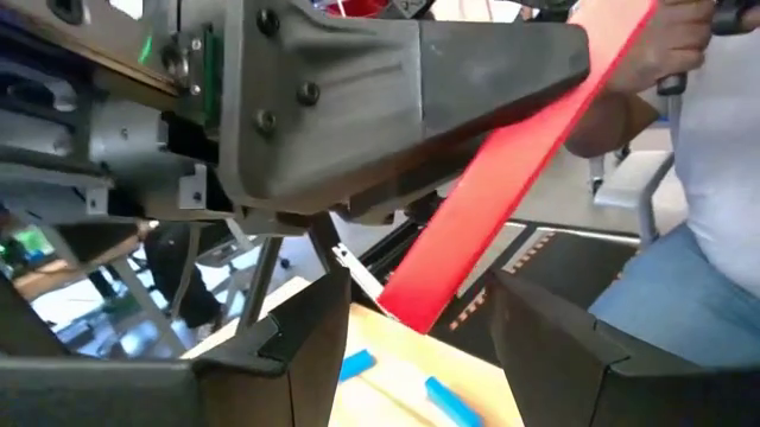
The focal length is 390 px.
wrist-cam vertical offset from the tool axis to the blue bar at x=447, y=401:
Down: 26.2 cm.
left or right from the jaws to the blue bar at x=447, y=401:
Right.
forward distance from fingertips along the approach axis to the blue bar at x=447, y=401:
21.4 cm.
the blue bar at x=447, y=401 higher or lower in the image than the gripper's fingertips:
Lower.
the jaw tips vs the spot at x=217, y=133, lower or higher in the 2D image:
Lower.
